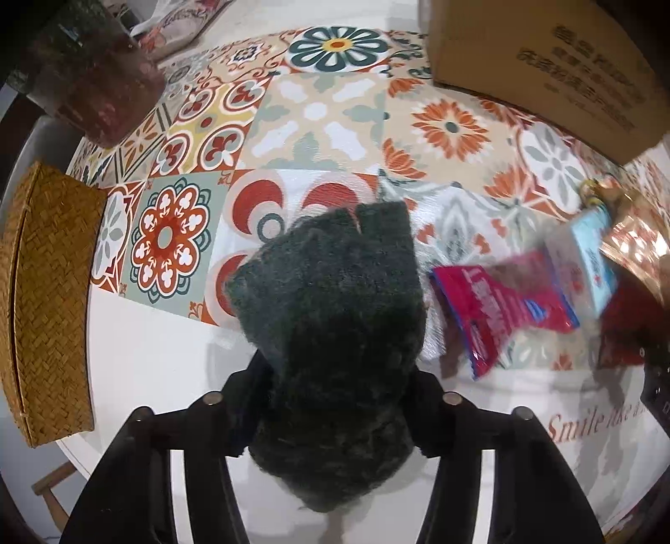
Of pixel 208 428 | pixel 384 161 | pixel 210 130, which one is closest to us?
pixel 208 428

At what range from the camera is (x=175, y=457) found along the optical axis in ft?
0.434

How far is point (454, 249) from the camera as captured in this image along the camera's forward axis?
0.126 m

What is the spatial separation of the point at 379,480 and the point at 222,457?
70mm

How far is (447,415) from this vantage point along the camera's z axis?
0.229 ft

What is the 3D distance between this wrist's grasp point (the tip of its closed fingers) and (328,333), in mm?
48

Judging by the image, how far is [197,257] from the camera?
14.4 cm

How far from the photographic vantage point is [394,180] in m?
0.134

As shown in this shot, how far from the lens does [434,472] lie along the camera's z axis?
0.113 meters

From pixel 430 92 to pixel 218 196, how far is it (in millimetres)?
166

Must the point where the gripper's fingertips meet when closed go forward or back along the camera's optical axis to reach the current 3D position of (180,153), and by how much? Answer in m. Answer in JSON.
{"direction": "forward", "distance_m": 0.027}

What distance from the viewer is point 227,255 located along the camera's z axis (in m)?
0.142

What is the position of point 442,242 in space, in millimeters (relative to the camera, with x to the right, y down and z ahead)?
(59, -23, 127)

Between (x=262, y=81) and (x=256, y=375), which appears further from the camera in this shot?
(x=262, y=81)

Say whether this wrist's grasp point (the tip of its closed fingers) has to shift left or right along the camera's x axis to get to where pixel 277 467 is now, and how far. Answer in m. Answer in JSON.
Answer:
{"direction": "left", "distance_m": 0.022}

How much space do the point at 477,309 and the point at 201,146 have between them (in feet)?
0.679

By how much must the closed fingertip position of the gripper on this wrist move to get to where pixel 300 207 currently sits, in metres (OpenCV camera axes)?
(-0.017, -0.078, 0.008)

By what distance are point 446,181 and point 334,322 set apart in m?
0.107

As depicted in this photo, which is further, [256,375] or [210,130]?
[210,130]

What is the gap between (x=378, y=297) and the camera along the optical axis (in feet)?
0.280

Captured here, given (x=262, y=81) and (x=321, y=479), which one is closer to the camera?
(x=321, y=479)

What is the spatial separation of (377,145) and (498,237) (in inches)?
3.52

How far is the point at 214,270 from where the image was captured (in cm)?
14.2

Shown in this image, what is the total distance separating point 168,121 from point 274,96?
0.360 feet

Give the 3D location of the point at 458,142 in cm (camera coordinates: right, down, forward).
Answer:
(8.0, -9.1, 13.2)

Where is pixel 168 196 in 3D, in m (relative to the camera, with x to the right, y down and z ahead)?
(-0.120, -0.065, 0.154)

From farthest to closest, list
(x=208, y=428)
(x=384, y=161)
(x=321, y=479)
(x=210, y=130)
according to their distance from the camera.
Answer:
(x=210, y=130) → (x=384, y=161) → (x=321, y=479) → (x=208, y=428)
